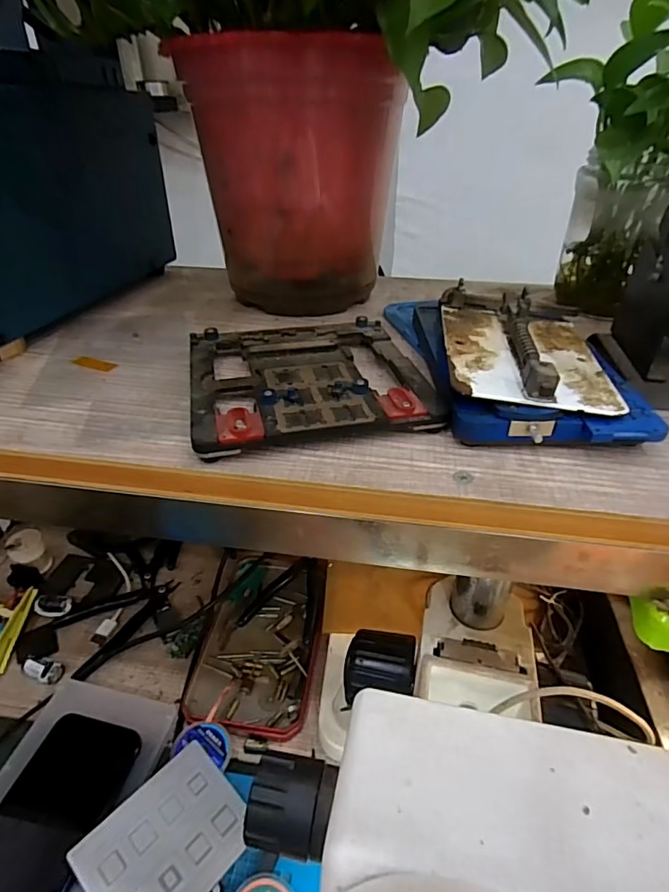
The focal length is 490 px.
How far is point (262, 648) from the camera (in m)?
0.467
